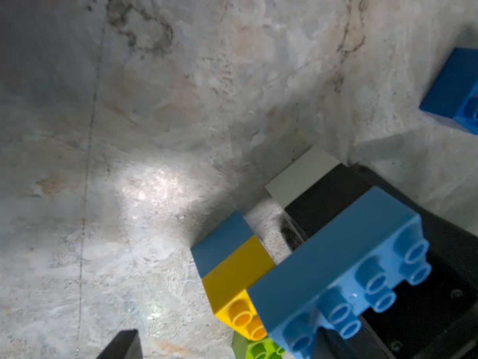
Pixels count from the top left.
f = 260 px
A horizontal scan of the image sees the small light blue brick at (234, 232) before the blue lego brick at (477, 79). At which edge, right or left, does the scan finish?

right

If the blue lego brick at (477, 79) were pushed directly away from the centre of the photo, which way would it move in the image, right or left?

right

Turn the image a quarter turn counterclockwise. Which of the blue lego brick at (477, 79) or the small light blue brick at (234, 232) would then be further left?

the blue lego brick

